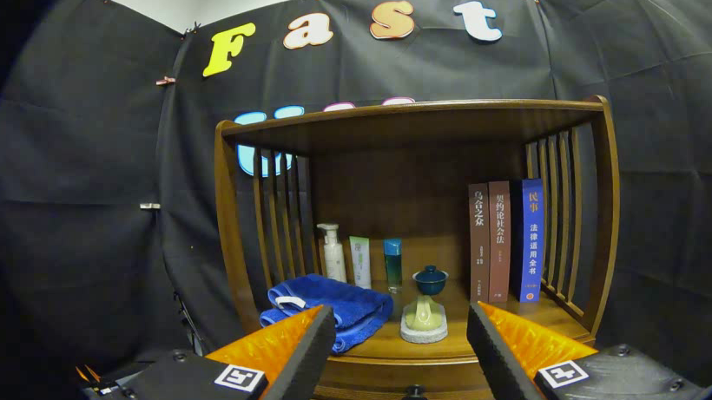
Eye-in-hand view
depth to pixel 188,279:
1.187 m
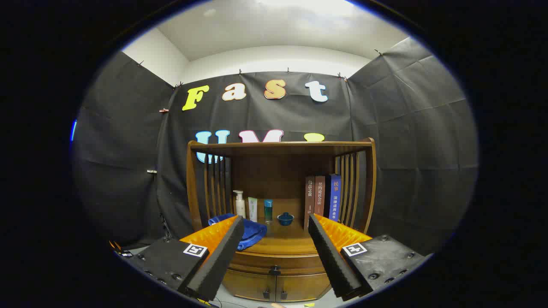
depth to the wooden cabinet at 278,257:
0.326 m
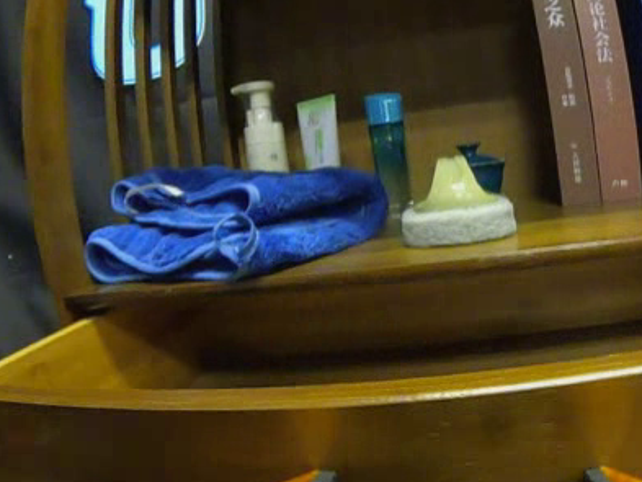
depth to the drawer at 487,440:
0.127 m
